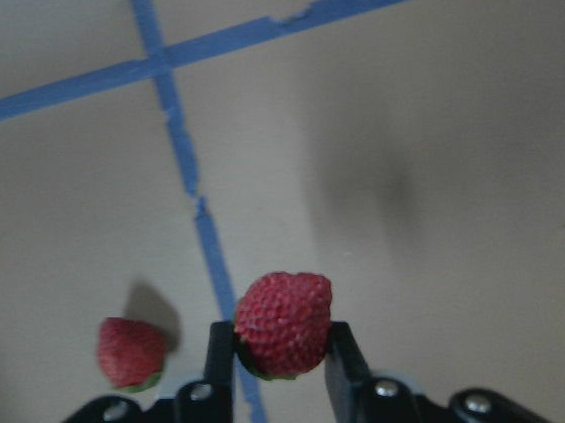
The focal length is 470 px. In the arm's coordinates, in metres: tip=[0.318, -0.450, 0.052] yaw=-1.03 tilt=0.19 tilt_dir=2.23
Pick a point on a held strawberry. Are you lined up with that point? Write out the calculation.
Held strawberry: at (283, 322)
Where the gripper would land: (279, 351)
Error right in the image ≈ 0.004 m
Error up in the image ≈ 0.021 m
Image right, in the arm's axes = (cos(yaw), sin(yaw)) = (cos(-1.03), sin(-1.03)) = (0.515, -0.857)
Image up, in the arm's axes = (-sin(yaw), cos(yaw)) = (0.857, 0.515)
Move = error right × image right + error up × image up = 0.004 × (0.515, -0.857) + 0.021 × (0.857, 0.515) = (0.020, 0.007) m
Goal = tip + move = (0.318, -0.450) + (0.020, 0.007) = (0.338, -0.443) m
Distance to move = √(0.020² + 0.007²) = 0.021 m
Lined up (within 0.02 m)? 0.021 ≥ 0.02, so no
